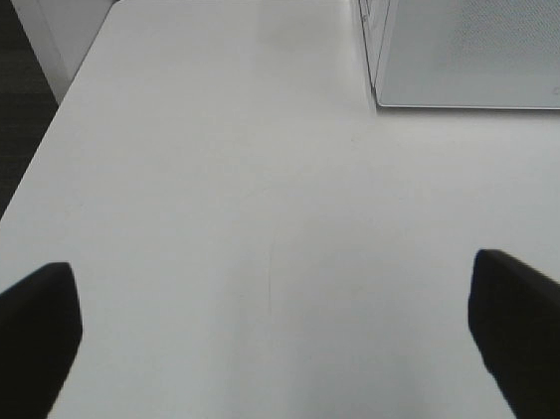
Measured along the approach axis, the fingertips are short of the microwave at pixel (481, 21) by 35.6 cm.
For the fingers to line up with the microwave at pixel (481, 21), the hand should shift 19.6 cm right.
